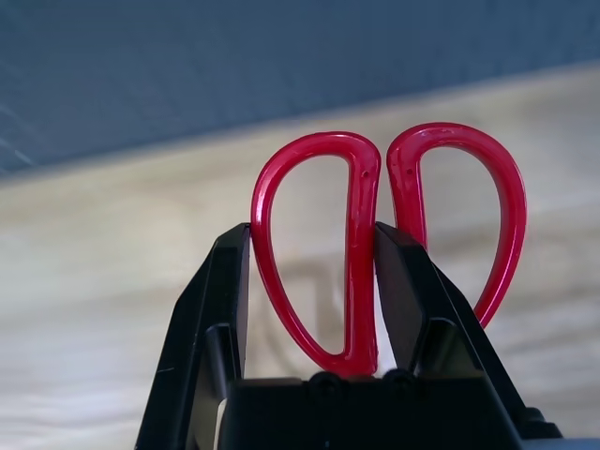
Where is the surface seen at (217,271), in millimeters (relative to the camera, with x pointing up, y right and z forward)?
(-12, -22, 97)

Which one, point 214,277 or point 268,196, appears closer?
point 214,277

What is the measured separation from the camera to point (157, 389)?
6.8 cm

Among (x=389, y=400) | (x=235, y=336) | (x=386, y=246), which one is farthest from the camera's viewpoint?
(x=386, y=246)

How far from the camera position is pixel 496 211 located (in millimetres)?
232

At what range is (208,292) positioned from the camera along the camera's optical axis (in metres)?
0.090

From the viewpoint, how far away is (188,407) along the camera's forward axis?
6.4cm

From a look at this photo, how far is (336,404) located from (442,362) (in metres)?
0.038

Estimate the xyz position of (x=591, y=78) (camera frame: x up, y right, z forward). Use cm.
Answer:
(10.2, 20.0, 25.2)

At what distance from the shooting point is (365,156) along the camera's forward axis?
5.04 inches

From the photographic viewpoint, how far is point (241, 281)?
9.6 centimetres

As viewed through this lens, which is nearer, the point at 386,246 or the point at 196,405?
the point at 196,405

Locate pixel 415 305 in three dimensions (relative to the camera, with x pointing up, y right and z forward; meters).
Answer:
(-0.019, 0.028, 0.088)

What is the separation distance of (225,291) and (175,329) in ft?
0.049

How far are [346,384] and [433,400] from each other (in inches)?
0.55

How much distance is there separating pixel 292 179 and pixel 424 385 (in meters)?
0.223

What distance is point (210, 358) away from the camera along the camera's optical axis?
0.079 metres

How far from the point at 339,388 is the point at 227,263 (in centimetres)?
5.0

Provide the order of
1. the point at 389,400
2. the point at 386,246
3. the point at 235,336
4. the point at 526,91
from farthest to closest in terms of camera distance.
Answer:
the point at 526,91 → the point at 386,246 → the point at 235,336 → the point at 389,400

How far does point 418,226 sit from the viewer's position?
0.413ft

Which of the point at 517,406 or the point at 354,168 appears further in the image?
the point at 354,168

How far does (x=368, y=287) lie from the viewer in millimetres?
135
